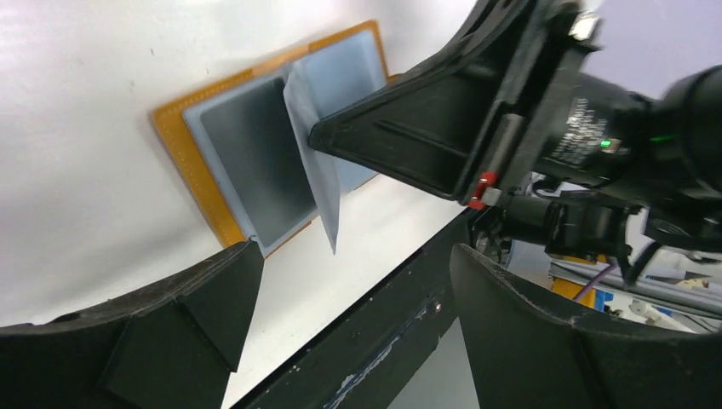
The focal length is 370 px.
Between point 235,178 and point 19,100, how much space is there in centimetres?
9.2

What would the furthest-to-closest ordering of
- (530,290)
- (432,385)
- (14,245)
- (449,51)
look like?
(432,385) → (449,51) → (14,245) → (530,290)

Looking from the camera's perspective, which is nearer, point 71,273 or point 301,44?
point 71,273

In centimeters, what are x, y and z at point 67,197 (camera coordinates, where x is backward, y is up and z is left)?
(-15.1, 0.5, 12.3)

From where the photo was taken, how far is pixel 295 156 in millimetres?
232

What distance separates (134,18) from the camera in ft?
0.516

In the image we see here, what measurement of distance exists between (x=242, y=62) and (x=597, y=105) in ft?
0.592

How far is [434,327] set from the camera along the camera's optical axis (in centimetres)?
41.8

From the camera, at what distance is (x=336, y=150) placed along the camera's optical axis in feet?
0.620

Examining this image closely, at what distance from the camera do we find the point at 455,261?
13.8 cm

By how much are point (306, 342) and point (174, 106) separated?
18.1 cm

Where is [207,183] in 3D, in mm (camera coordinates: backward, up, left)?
(-194, 13, 84)

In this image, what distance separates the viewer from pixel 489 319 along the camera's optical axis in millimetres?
97

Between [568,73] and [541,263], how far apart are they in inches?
17.65

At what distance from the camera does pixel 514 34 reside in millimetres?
162

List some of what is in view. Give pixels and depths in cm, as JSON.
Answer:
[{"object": "holder", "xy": [182, 127], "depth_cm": 17.9}]

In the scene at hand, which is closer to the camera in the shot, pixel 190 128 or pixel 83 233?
pixel 83 233

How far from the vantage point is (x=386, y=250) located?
0.326m
